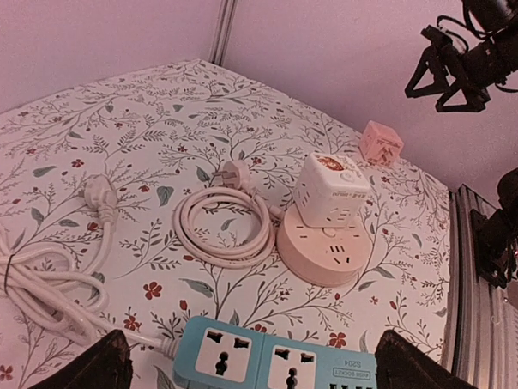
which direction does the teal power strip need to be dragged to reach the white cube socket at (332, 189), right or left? right
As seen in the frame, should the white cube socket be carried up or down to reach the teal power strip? down
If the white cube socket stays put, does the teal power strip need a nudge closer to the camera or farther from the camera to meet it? farther
